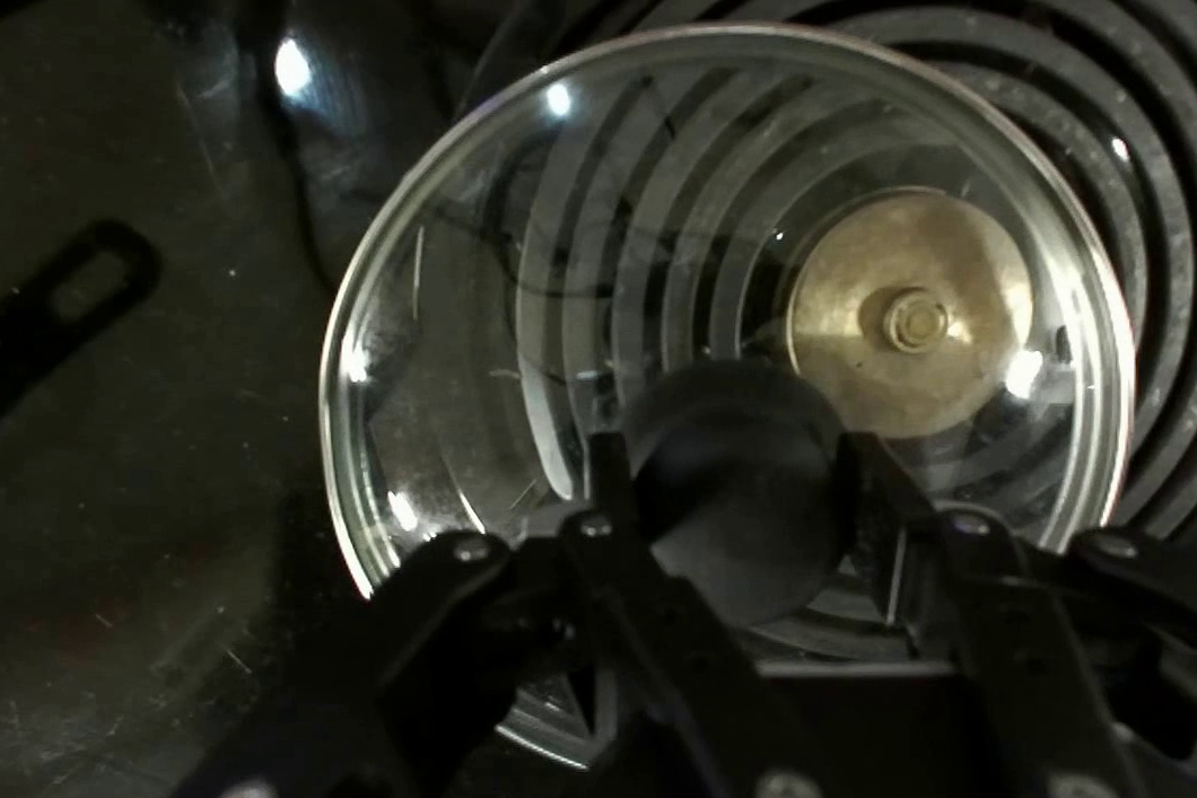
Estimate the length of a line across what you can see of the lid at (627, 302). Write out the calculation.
Real span ≈ 18.8 cm
Opposite edges: (333, 321), (1110, 273)
Apparent span = √((1110 − 333)² + (321 − 273)²) = 778 px
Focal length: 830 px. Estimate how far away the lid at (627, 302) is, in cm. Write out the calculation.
Distance = focal length × real span ÷ apparent span = 830 × 18.8 ÷ 778 = 20.1 cm
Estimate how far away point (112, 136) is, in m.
0.196
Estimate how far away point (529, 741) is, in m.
0.232
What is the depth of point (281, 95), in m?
0.196
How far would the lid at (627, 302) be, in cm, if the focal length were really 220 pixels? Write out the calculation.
Distance = focal length × real span ÷ apparent span = 220 × 18.8 ÷ 778 = 5.3 cm
